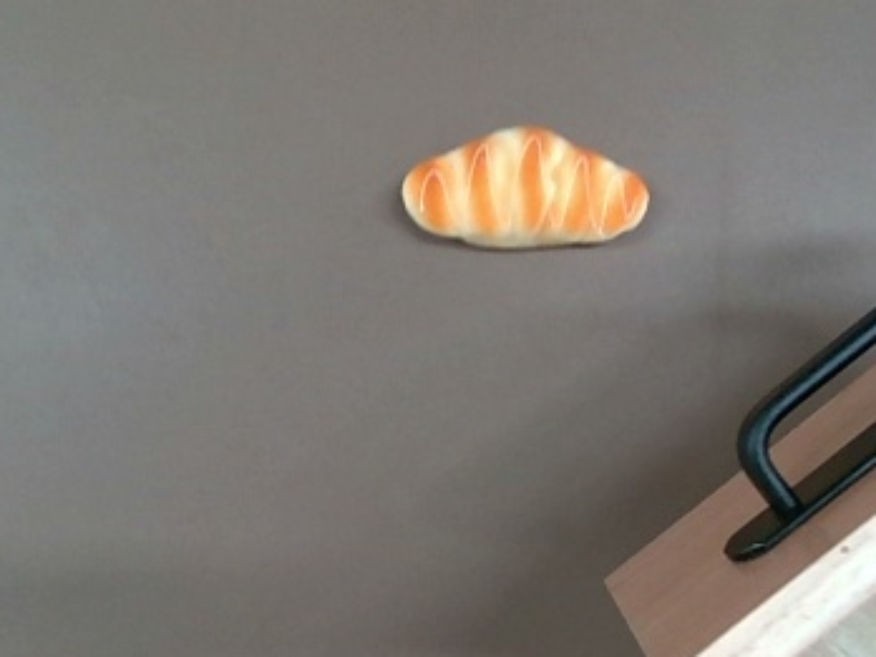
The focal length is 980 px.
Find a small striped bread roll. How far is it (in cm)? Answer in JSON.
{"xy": [519, 185], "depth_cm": 51.8}
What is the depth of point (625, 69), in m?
0.545
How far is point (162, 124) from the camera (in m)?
0.552
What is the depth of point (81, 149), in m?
0.554
